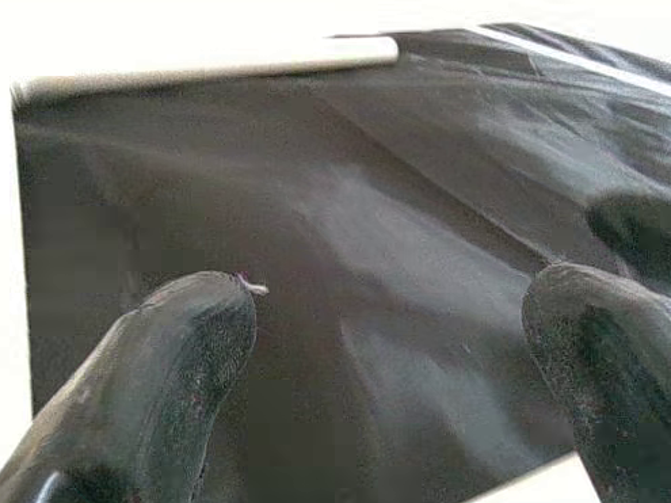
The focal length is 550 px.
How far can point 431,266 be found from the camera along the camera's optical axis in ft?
0.90

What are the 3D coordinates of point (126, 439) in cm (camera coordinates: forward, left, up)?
(5.8, 2.2, -2.0)

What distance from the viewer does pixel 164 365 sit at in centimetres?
6.6

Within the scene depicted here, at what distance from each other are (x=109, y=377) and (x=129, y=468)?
0.01 meters

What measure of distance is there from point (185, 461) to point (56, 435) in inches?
0.73

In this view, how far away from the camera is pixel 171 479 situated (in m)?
0.07

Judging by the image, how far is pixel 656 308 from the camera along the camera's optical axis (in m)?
0.07

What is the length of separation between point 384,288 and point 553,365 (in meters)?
0.17

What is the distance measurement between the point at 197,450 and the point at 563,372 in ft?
0.19

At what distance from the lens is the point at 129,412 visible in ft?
0.20

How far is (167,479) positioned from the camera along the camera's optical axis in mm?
65

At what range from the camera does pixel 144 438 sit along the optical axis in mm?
59

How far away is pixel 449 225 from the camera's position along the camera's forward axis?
30.2 cm

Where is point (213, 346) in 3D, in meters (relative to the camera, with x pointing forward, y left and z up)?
(0.080, 0.018, -0.014)

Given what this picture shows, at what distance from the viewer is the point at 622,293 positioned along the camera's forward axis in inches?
2.97

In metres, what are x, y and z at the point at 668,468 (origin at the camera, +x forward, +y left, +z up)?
(0.063, -0.039, -0.025)

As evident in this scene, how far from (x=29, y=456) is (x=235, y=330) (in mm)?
38
